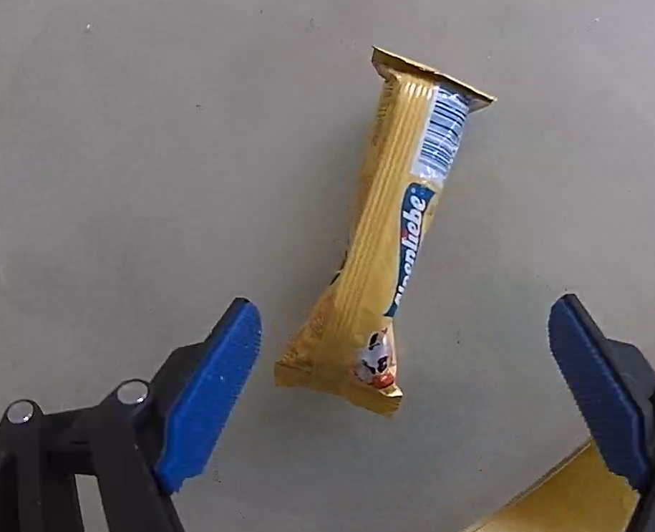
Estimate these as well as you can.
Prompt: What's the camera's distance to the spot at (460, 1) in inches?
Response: 5.1 inches

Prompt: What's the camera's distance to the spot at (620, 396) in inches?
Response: 2.9 inches

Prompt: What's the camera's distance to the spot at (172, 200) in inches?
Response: 6.5 inches

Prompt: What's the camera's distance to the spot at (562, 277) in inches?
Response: 5.3 inches

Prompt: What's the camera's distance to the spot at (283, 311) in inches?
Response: 6.2 inches

